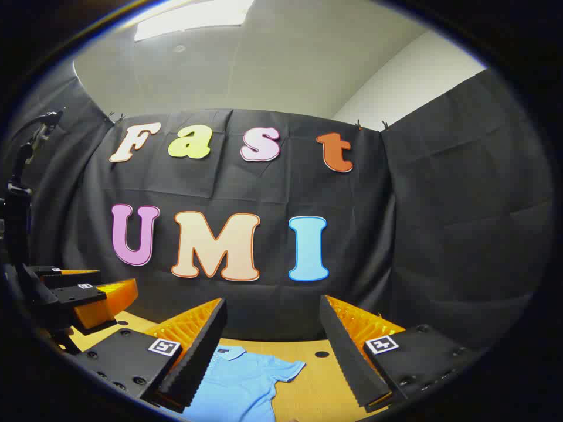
Pixel x=216, y=101: less than 3400 millimetres from camera? Answer yes or no.
Yes.
depth from camera for pixel x=370, y=176
1000 millimetres.
How far would I have to move to get from pixel x=370, y=176 to pixel x=174, y=295 in a straight line?
1212 millimetres.
Would you say pixel x=281, y=231 lies more than 1600 millimetres from where the camera is? Answer yes or no.
No.
Compare the depth of pixel x=322, y=166 and pixel x=174, y=295. Which is farther?
Pixel x=322, y=166.
Estimate depth: pixel x=260, y=143.
958 millimetres.
Give me the depth of pixel x=386, y=300.
745 millimetres.
